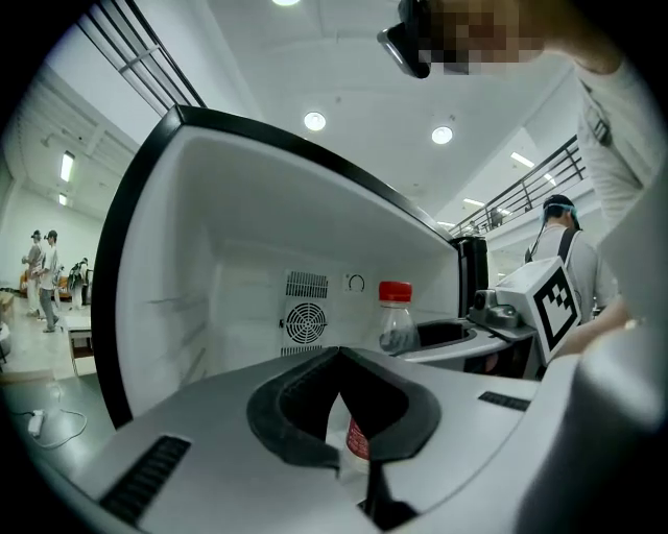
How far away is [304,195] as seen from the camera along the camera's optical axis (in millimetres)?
130

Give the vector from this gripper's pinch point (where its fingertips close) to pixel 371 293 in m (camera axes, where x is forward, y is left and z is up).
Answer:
(0.284, -0.077, -0.006)

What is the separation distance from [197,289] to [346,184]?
0.621 feet

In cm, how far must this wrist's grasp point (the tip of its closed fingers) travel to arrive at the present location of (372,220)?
12.7

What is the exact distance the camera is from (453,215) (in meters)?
6.40

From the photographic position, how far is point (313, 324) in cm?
30.2

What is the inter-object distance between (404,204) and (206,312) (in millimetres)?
295

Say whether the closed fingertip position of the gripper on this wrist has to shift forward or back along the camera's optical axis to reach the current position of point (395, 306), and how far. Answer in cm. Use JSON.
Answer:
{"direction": "forward", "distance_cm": 2.3}

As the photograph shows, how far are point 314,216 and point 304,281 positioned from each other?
0.550 ft

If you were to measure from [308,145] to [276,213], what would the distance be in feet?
0.26

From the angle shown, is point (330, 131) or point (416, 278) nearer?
point (416, 278)

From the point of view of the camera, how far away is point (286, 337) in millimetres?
275

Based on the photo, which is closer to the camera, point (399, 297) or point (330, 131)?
point (399, 297)

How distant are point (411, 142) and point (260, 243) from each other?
5.46m

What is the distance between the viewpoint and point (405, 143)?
145.42 inches

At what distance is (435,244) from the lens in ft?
0.71

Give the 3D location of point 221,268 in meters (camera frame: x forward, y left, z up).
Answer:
(0.229, 0.192, 0.003)

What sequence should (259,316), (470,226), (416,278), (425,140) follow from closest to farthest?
(259,316)
(416,278)
(425,140)
(470,226)

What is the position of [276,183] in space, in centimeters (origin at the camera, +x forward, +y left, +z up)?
(11.2, 4.9, 7.0)

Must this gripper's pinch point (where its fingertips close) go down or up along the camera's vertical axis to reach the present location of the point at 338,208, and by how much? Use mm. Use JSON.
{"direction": "up", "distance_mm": 114}

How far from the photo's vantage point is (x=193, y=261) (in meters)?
0.12

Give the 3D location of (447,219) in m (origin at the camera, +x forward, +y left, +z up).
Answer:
(6.811, -5.489, 2.542)

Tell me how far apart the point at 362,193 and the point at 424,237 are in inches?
4.70

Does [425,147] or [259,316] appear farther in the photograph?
[425,147]

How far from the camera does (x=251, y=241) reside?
251 millimetres

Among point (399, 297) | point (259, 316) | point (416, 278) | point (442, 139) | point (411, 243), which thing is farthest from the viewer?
point (442, 139)

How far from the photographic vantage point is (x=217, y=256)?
8.53 inches
